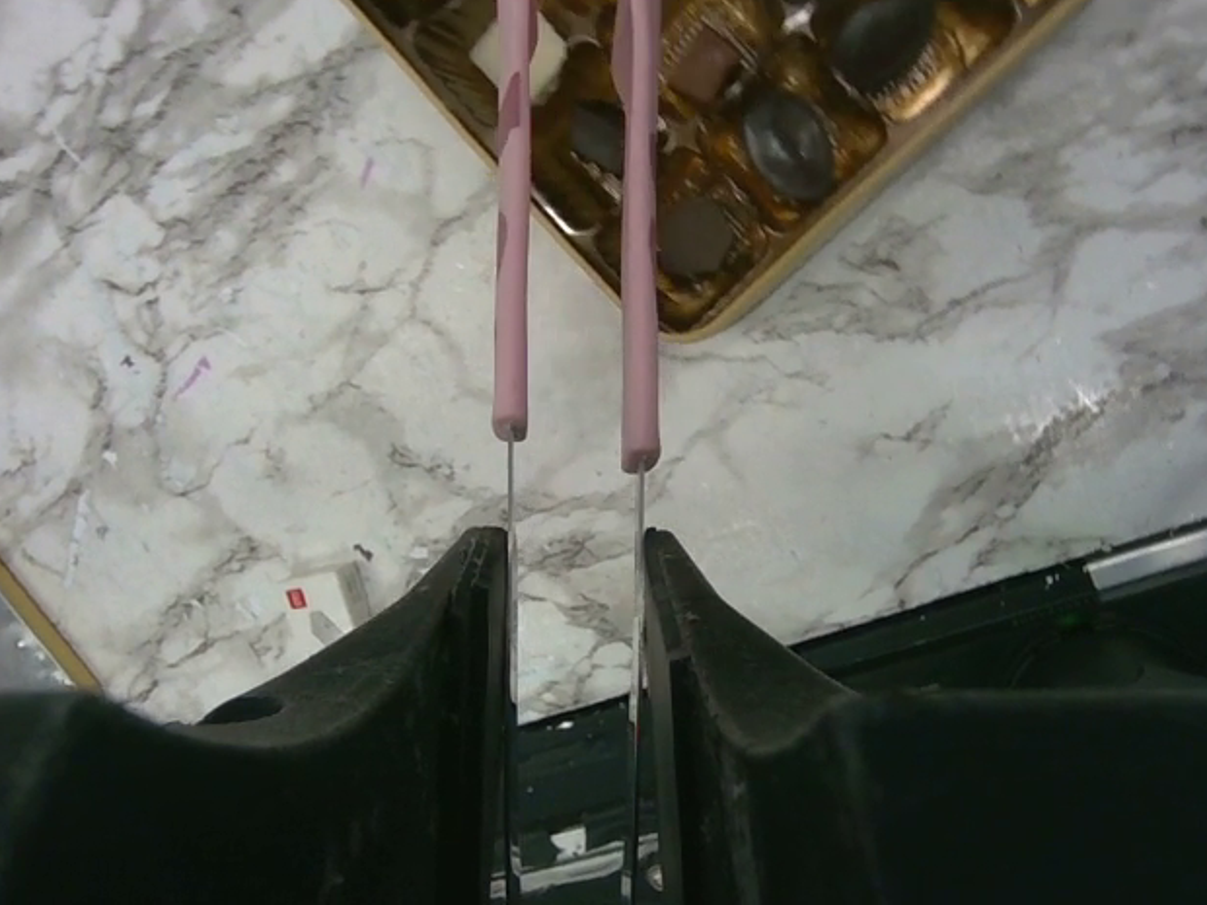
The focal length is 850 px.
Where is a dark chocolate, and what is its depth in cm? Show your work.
Location: (787, 137)
Opposite edges: (767, 92), (813, 201)
Span in pixels = √((813 - 767)² + (201 - 92)²) = 118 px
Actual span ≈ 3.4 cm
Depth = focal length · actual span / span in pixels = 850 · 3.4 / 118 = 24.5 cm
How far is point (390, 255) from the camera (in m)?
0.332
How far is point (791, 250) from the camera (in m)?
0.241
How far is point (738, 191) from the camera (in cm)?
26.8
